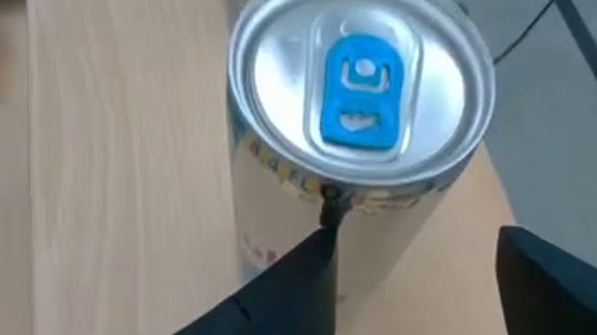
> Now determine: the spot at column 63, row 28 or the spot at column 407, row 138, which is farther from the camera? Use a full sentence.
In this photo, of the spot at column 63, row 28 and the spot at column 407, row 138, the more distant one is the spot at column 63, row 28.
> Please compute the straight-line distance between the spot at column 477, row 262 and the spot at column 63, row 28. Use a full sentence.
Measured in 3D, the distance from the spot at column 477, row 262 to the spot at column 63, row 28 is 21.9 centimeters.
> Next, the distance between the spot at column 407, row 138 and the spot at column 281, row 160. Use a full sentence.
The real-world distance between the spot at column 407, row 138 and the spot at column 281, row 160 is approximately 2.4 centimeters.
> Need the camera-distance difference: the spot at column 514, row 43 minus the spot at column 322, row 102. Use a full sentence.
How much farther the spot at column 514, row 43 is than the spot at column 322, row 102 from the camera: 147.9 centimeters.
> ok so the spot at column 477, row 262 and the spot at column 255, row 33, which one is further away from the camera in this shot
Use a full sentence.
Measured from the camera, the farther of the spot at column 477, row 262 and the spot at column 255, row 33 is the spot at column 477, row 262.
